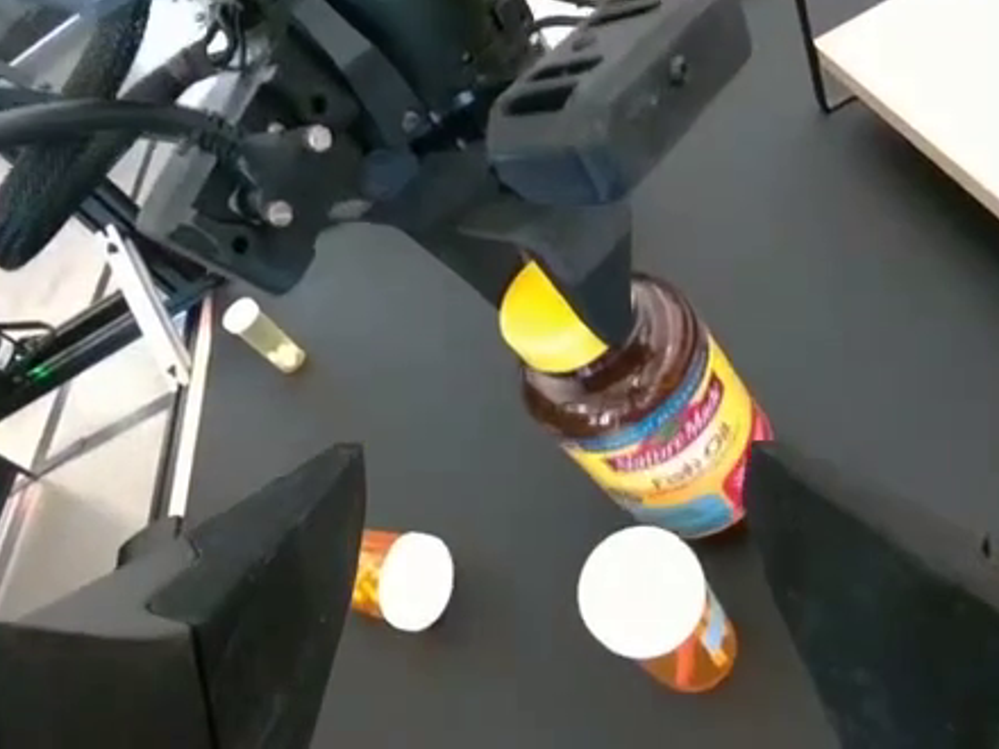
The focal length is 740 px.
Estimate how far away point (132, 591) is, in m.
0.063
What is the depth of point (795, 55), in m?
0.492
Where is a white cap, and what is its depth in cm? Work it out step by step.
Position in the image: (643, 577)
Opposite edges: (597, 546), (687, 636)
Apparent size = sqrt((687 - 597)^2 + (636 - 546)^2) = 127 px
Actual size ≈ 4.4 cm
Depth = focal length * actual size / apparent size = 740 * 4.4 / 127 = 25.6 cm
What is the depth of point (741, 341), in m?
0.378
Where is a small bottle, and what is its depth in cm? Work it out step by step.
Position in the image: (652, 416)
Opposite edges: (571, 452), (703, 327)
Apparent size = sqrt((703 - 571)^2 + (452 - 327)^2) = 182 px
Actual size ≈ 6.3 cm
Depth = focal length * actual size / apparent size = 740 * 6.3 / 182 = 25.6 cm
